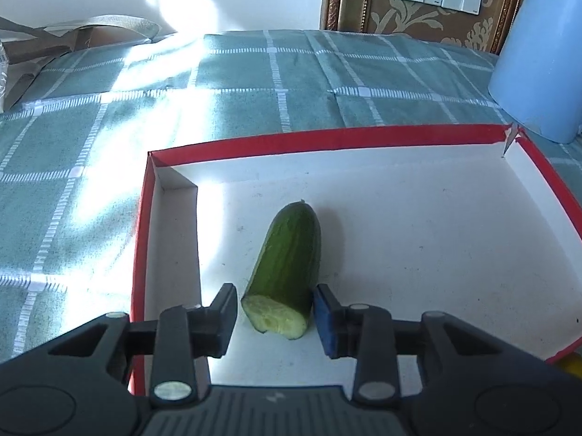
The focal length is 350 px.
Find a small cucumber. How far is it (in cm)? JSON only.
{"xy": [277, 298], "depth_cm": 15.3}
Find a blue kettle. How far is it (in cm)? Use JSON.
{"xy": [552, 65], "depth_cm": 28.7}
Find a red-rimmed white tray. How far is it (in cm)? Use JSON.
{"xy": [430, 221], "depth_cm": 22.9}
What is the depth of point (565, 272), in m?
0.200
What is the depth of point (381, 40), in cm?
46.6
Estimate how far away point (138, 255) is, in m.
0.169
